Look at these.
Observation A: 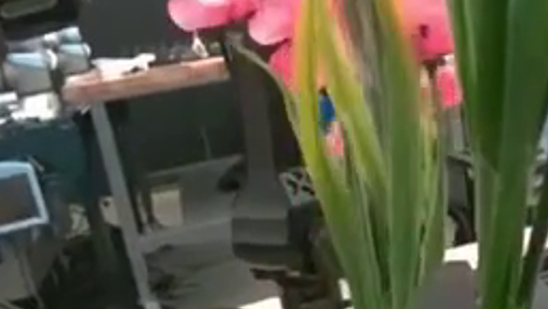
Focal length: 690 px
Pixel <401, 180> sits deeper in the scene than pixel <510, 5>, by nine centimetres.
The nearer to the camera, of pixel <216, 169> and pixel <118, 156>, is pixel <118, 156>.
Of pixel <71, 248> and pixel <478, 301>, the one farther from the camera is pixel <71, 248>.
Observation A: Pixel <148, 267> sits two hundred ninety-five centimetres from the camera.
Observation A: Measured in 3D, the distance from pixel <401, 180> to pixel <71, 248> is two hundred eighty-two centimetres.
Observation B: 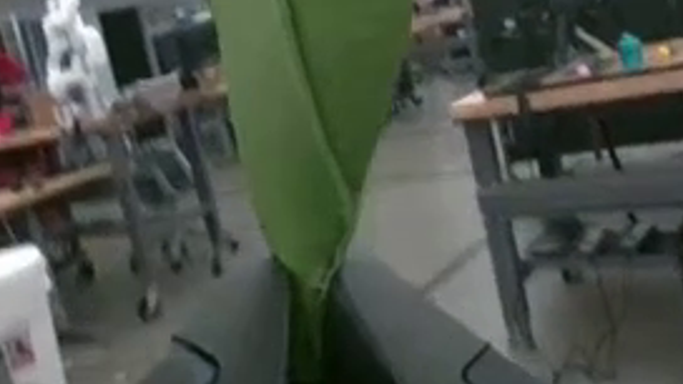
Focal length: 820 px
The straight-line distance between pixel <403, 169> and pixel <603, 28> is two hundred twenty-three centimetres.
